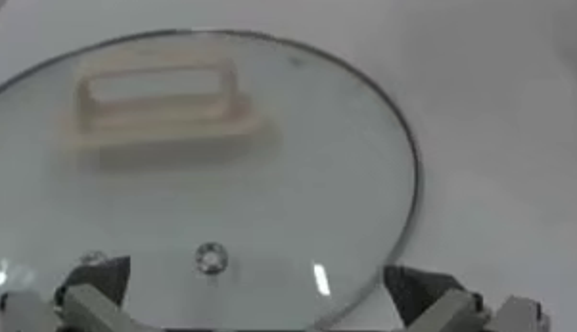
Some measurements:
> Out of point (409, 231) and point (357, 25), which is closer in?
point (409, 231)
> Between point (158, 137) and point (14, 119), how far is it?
0.114 meters
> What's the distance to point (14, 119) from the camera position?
0.369 meters
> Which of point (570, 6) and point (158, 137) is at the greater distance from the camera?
point (570, 6)
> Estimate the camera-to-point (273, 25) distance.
0.462 meters
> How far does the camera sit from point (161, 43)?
0.432 meters
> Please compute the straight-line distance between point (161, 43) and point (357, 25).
0.143 meters
